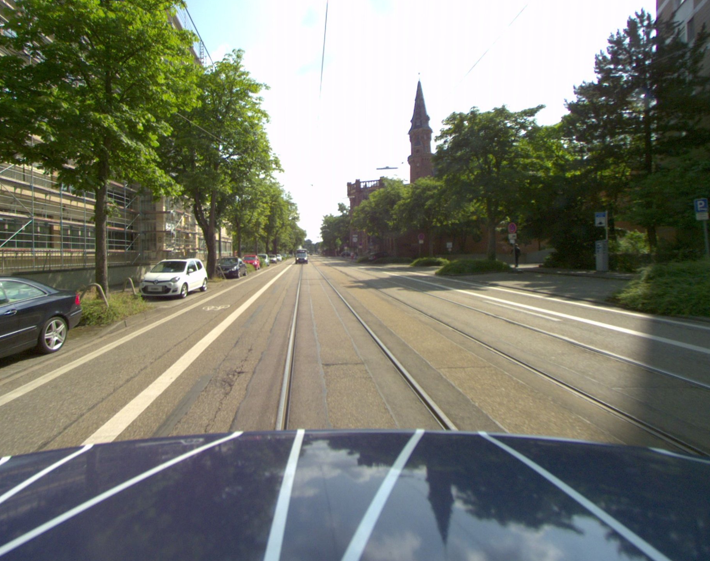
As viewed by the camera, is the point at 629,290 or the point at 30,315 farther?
the point at 629,290

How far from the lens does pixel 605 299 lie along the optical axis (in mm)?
11829

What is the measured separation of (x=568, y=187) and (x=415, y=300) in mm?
14536

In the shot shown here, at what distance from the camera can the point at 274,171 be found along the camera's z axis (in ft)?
73.7

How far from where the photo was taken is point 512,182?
62.4ft

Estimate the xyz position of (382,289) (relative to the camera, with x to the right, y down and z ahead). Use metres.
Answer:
(0.97, 0.33, 14.56)

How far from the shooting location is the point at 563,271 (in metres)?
21.0

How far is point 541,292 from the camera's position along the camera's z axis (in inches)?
537

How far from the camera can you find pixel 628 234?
21.7m

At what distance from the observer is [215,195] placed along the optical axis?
17.6m

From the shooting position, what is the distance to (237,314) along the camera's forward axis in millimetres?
9524

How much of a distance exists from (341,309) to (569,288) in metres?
9.41

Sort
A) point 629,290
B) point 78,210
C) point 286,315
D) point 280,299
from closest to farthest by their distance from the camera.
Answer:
point 286,315
point 280,299
point 629,290
point 78,210

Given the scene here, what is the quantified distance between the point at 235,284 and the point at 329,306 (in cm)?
1055

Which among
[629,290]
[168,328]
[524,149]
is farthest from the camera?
[524,149]

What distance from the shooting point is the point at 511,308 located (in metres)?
10.4

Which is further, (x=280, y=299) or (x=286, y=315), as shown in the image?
(x=280, y=299)

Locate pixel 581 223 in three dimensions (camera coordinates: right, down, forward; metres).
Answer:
(12.59, -3.32, 22.13)

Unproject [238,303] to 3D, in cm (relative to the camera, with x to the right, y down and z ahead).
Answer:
(-400, 79, 1151)

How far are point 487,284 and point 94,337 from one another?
1483 cm

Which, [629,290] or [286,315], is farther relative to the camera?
[629,290]

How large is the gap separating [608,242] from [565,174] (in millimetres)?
4489

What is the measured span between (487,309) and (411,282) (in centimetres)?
729
